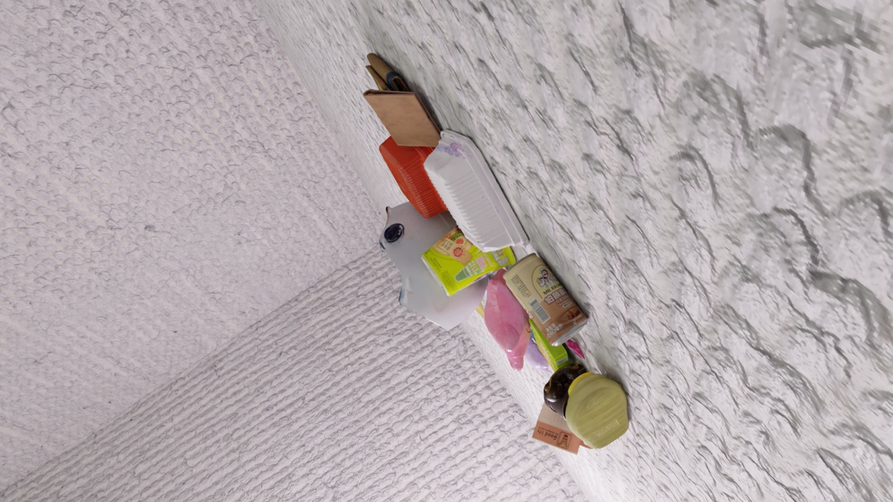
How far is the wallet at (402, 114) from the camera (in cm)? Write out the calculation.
Edges: (363, 93), (437, 145)
Physical span ≈ 13.2 cm
Apparent span = √((437 − 363)² + (145 − 93)²) = 90 px
Focal length ≈ 640 px
Depth = focal length × physical span / apparent span = 640 × 13.2 / 90 = 93.9 cm
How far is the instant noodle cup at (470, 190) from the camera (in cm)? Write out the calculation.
Edges: (441, 131), (506, 246)
Physical span ≈ 18.2 cm
Apparent span = √((506 − 441)² + (246 − 131)²) = 132 px
Depth = focal length × physical span / apparent span = 640 × 18.2 / 132 = 88.2 cm
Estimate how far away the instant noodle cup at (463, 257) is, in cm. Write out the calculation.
Edges: (439, 283), (510, 247)
Physical span ≈ 12.8 cm
Apparent span = √((510 − 439)² + (283 − 247)²) = 80 px
Depth = focal length × physical span / apparent span = 640 × 12.8 / 80 = 102.4 cm
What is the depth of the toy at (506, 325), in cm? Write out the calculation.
Edges: (500, 269), (518, 370)
Physical span ≈ 17.6 cm
Apparent span = √((518 − 500)² + (370 − 269)²) = 103 px
Depth = focal length × physical span / apparent span = 640 × 17.6 / 103 = 109.4 cm
